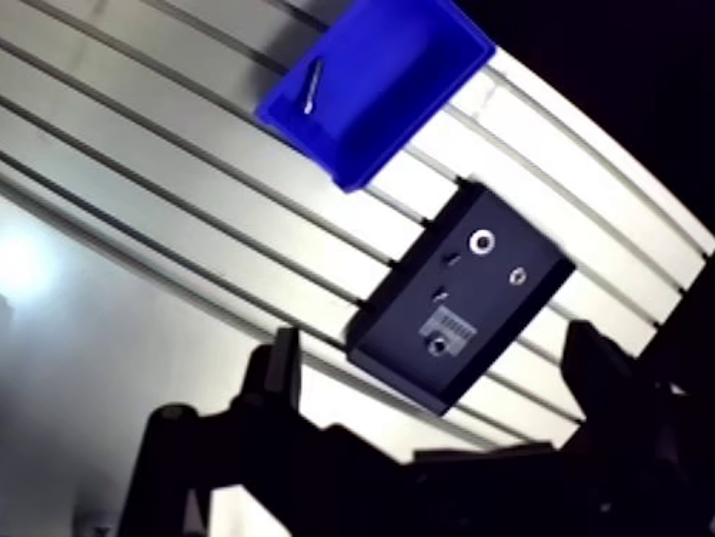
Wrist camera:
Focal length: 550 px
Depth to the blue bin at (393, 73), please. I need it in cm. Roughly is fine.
It's 45 cm away.
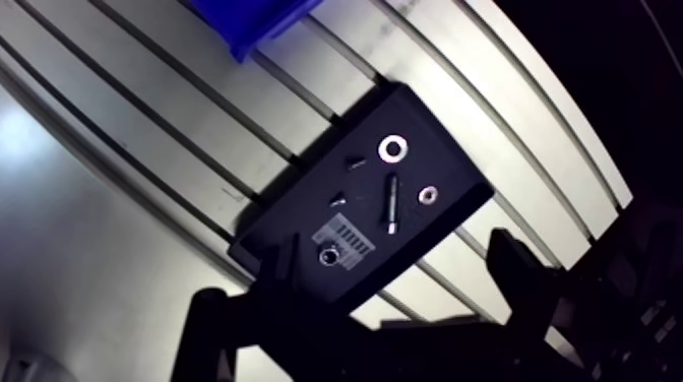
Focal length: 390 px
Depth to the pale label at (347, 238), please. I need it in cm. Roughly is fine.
It's 36 cm away.
